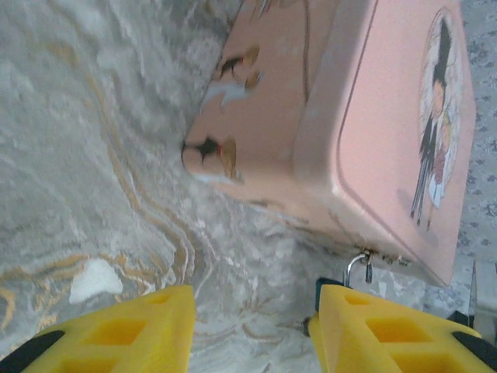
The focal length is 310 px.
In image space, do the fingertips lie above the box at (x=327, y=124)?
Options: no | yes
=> no
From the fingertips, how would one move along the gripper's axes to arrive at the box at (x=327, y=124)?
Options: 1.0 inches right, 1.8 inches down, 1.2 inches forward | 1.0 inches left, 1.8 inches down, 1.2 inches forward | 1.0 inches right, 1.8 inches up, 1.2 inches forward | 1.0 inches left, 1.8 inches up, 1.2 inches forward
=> 1.0 inches right, 1.8 inches up, 1.2 inches forward
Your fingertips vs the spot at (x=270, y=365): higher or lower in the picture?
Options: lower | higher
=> higher
